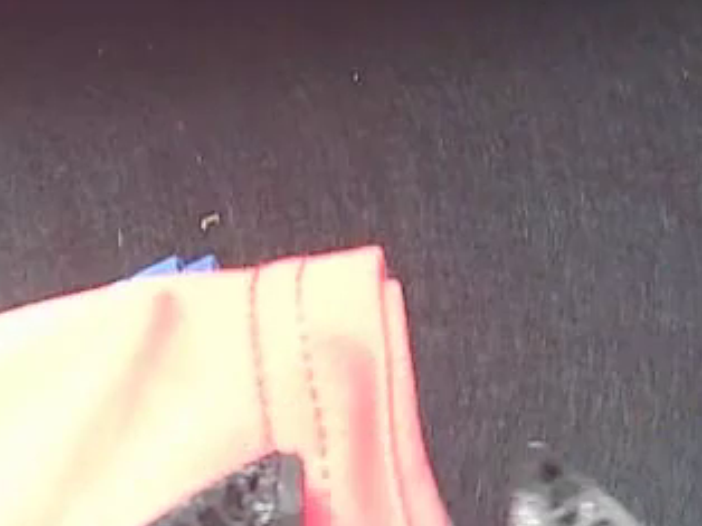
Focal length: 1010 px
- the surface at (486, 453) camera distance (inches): 9.3
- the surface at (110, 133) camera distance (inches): 9.3
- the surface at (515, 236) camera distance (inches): 10.0
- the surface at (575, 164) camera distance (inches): 10.4
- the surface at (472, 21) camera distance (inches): 10.6
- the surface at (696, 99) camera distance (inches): 11.0
